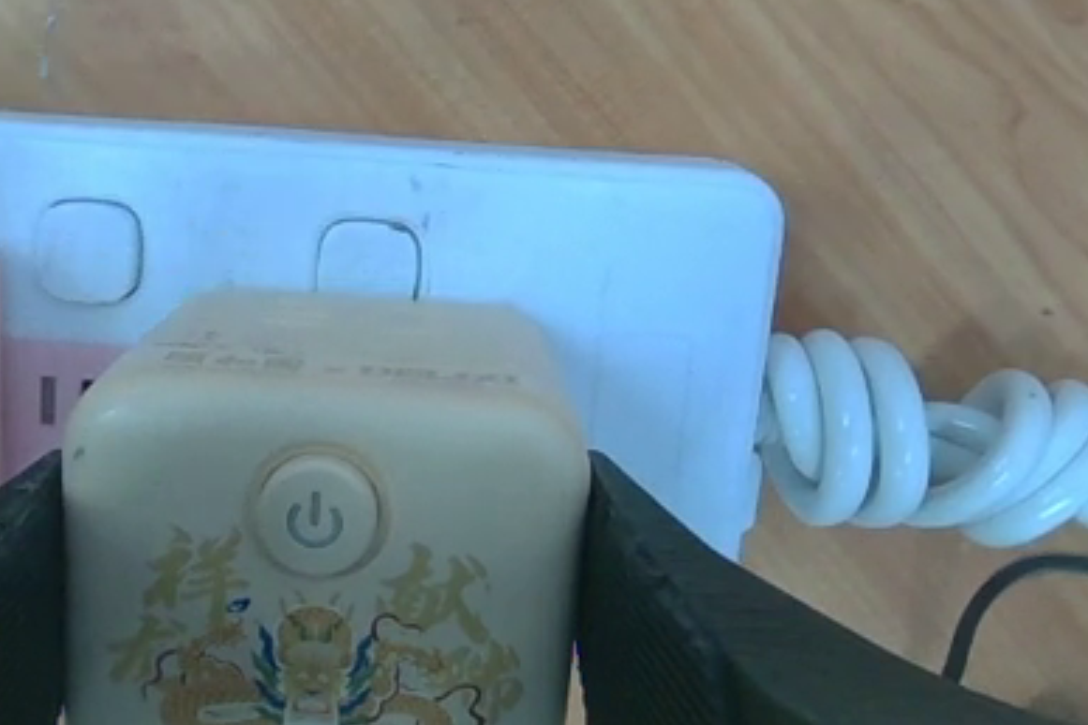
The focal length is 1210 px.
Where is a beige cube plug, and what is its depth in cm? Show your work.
Position in the image: (321, 451)
Edges: (72, 557), (571, 597)
Span in the image = sqrt((571 - 72)**2 + (597 - 557)**2) = 501 px
Actual span ~ 5.2 cm
Distance from the camera = focal length * actual span / span in the image = 1210 * 5.2 / 501 = 12.6 cm
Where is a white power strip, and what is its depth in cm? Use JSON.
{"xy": [133, 212], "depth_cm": 17.8}
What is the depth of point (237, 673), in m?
0.125
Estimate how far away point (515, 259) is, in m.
0.175
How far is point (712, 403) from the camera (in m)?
0.175
